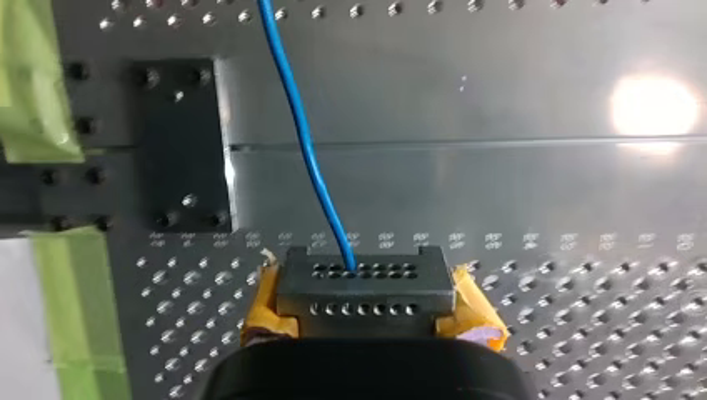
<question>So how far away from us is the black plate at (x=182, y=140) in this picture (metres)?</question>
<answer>Approx. 0.285 m</answer>
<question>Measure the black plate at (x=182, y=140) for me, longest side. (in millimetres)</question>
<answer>Approx. 97 mm</answer>
